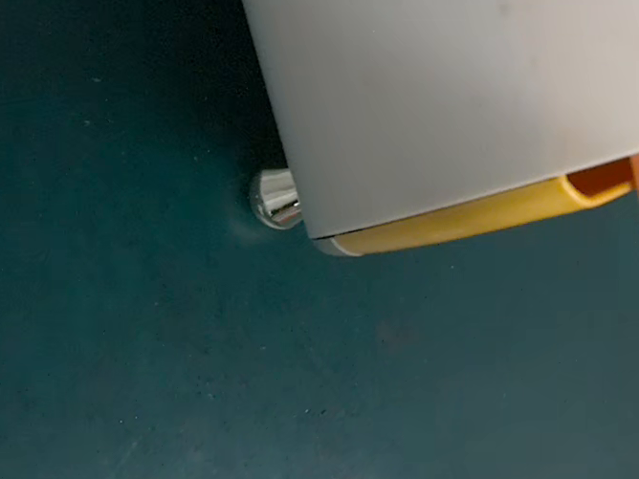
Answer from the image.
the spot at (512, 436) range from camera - 32.4 centimeters
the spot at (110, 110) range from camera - 24.4 centimeters
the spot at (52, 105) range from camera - 23.5 centimeters
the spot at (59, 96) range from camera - 23.6 centimeters
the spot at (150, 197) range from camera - 24.8 centimeters
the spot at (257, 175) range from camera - 26.7 centimeters
